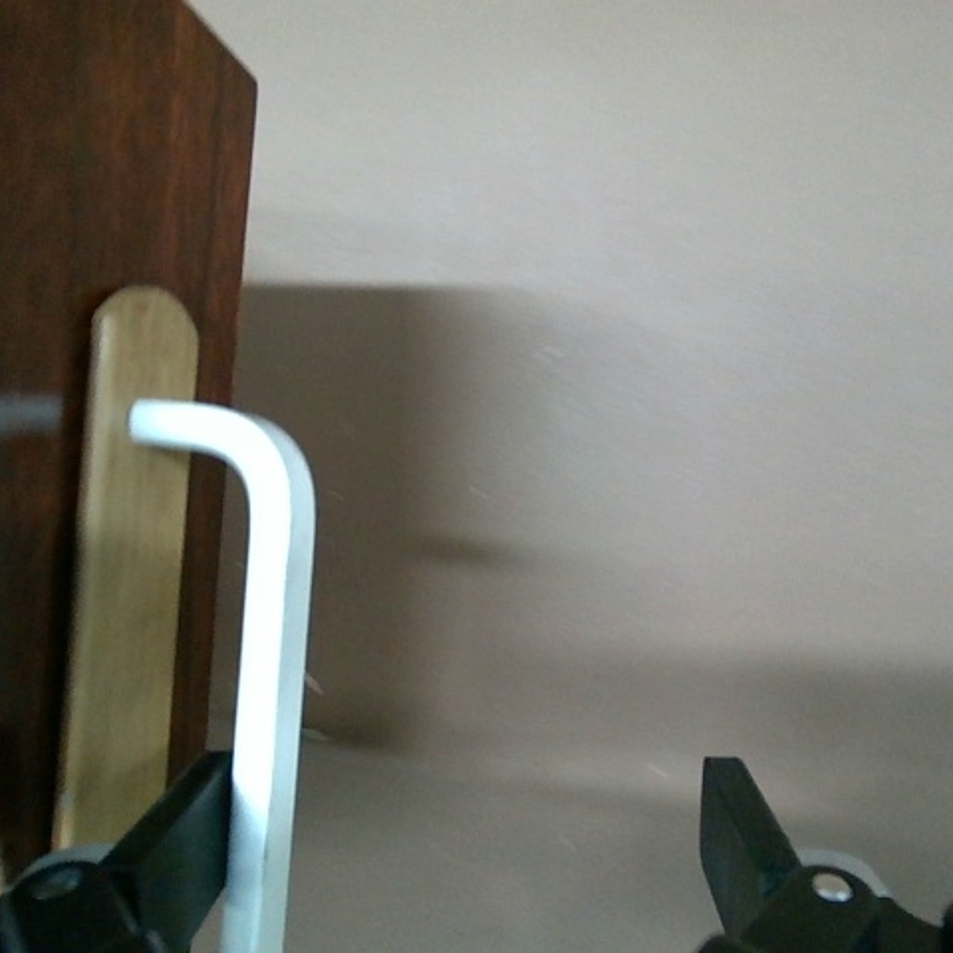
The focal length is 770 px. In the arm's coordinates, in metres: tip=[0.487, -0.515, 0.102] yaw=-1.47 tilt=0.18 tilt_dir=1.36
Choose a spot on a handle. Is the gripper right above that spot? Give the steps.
Handle: pixel (274, 636)
Where the gripper would land: (553, 648)
Error right in the picture: about -0.025 m
Error up in the picture: about 0.038 m
Picture right, in the arm's axes = (cos(yaw), sin(yaw)) = (cos(-1.47), sin(-1.47)) = (0.101, -0.995)
Picture up, in the arm's axes = (-sin(yaw), cos(yaw)) = (0.995, 0.101)
Move = error right * picture right + error up * picture up = -0.025 * (0.101, -0.995) + 0.038 * (0.995, 0.101) = (0.035, 0.029) m
New position = tip + move = (0.487, -0.515) + (0.035, 0.029) = (0.522, -0.486) m
Length of the move = sqrt(0.035^2 + 0.029^2) = 0.045 m
Lined up (within 0.02 m)? 0.045 >= 0.02, so no
